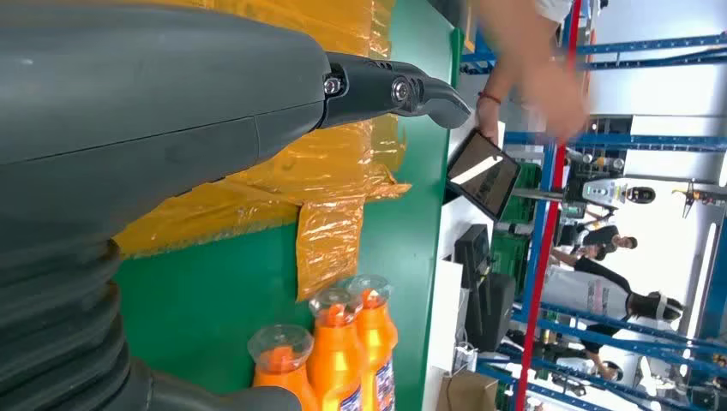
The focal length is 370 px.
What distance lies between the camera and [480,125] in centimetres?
89.5
